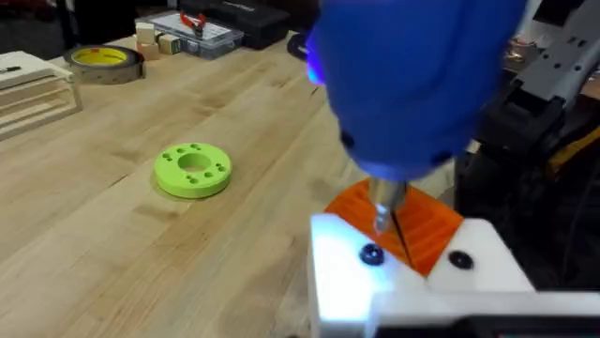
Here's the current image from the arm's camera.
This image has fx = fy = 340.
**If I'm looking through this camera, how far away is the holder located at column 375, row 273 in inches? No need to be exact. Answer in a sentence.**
From the lens, the holder located at column 375, row 273 is about 4 in away.

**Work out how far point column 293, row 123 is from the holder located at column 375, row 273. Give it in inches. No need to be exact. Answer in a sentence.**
Measured in 3D, the distance from point column 293, row 123 to the holder located at column 375, row 273 is 18 in.

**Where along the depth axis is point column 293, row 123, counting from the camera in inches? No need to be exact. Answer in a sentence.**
Along the camera's viewing axis, point column 293, row 123 is 22 in out.

